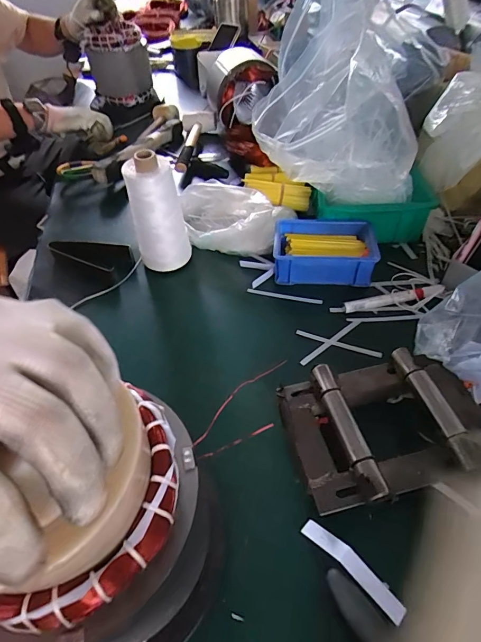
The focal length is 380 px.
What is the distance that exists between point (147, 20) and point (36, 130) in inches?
37.80

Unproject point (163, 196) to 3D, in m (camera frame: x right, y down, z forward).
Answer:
(-0.107, -0.172, 0.526)

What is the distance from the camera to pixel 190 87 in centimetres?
114.9

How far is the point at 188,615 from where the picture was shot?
1.013 ft

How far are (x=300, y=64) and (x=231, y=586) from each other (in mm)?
659

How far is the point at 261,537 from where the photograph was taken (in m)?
0.347

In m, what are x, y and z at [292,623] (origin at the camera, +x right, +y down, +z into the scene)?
(0.041, 0.241, 0.302)

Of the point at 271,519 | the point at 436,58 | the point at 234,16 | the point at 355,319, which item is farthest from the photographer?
the point at 234,16

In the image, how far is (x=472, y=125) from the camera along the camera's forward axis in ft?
1.678

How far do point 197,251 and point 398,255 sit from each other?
31.9 centimetres

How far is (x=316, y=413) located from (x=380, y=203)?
33.0 cm

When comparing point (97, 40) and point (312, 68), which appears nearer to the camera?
point (312, 68)

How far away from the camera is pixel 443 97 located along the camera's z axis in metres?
0.533

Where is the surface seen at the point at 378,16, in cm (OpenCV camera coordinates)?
(21.9, -48.4, 60.3)

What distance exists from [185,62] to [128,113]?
0.297m

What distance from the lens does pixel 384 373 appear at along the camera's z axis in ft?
1.380

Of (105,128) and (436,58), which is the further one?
(105,128)

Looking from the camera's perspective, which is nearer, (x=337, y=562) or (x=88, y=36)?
(x=337, y=562)

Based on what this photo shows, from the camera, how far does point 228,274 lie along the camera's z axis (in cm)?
60.3

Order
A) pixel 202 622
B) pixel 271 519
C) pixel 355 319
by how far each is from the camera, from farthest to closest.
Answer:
pixel 355 319 → pixel 271 519 → pixel 202 622

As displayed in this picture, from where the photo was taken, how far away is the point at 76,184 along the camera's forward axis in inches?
30.56

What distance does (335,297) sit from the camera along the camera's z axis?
53.5 centimetres
